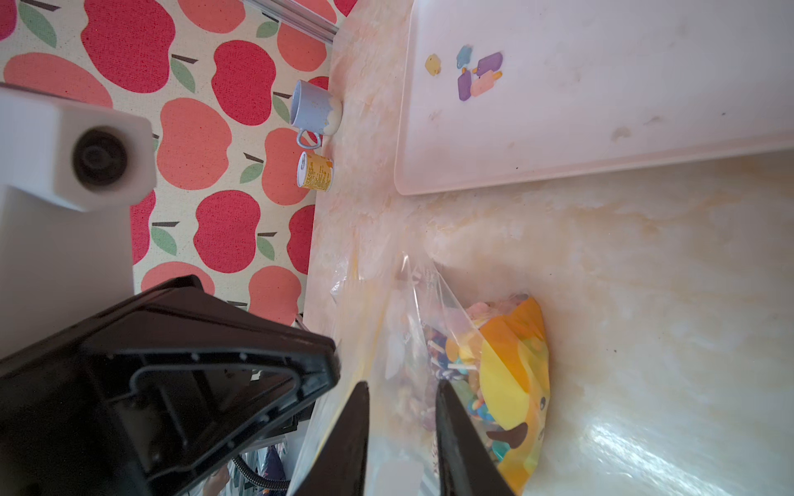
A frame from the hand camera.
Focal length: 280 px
the white tray located at (632, 83) in-plane fingertip correction	Right by 15 centimetres and up by 9 centimetres
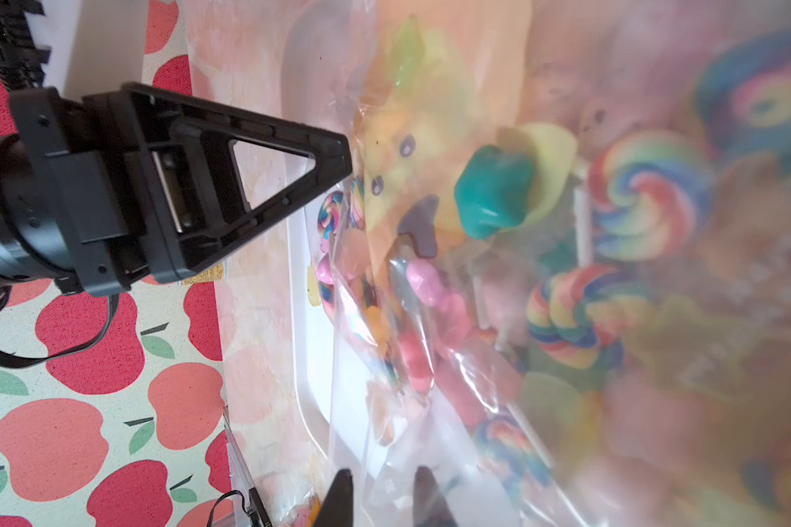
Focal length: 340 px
the ziploc bag located at (603, 318) in-plane fingertip correction	Right by 6 centimetres and up by 4 centimetres
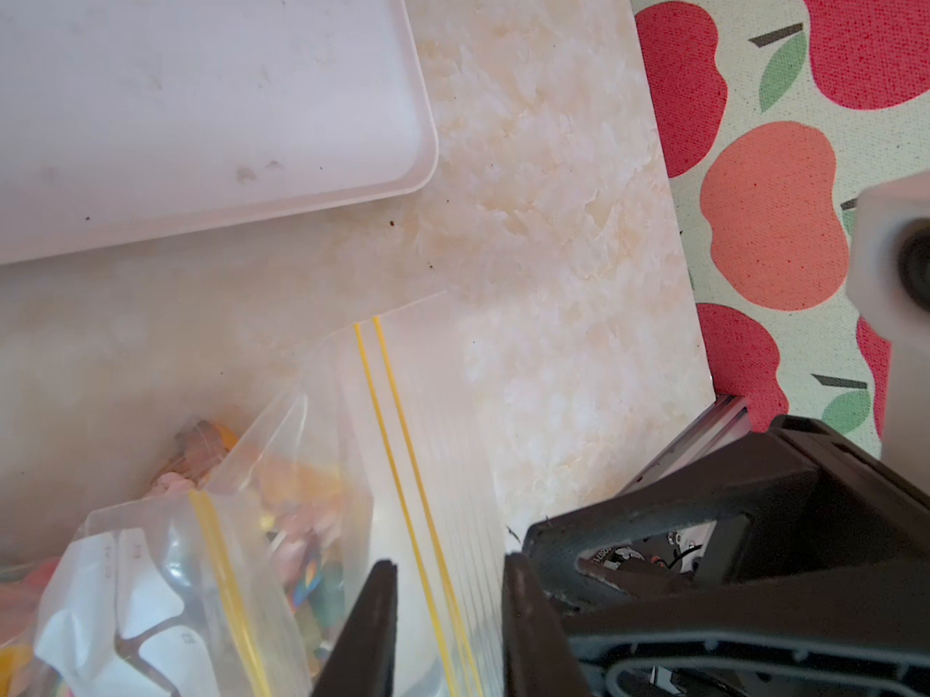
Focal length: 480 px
the ziploc bag located at (168, 649) in-plane fingertip correction	Left by 8 centimetres and down by 5 centimetres
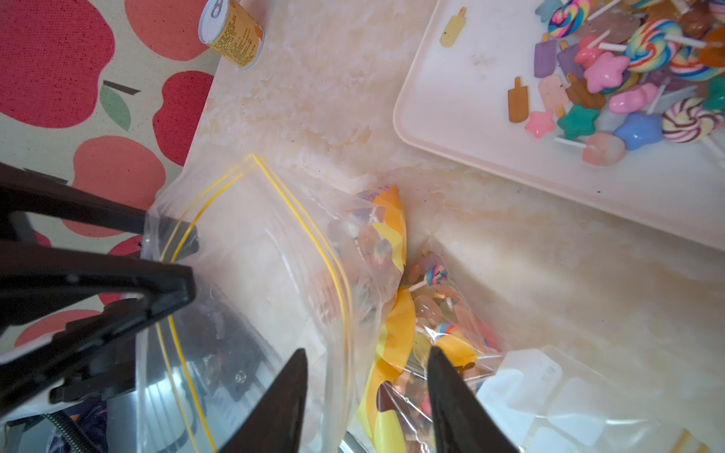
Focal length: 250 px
the tray located at (663, 187) in-plane fingertip correction	Right by 20 centimetres and up by 3 centimetres
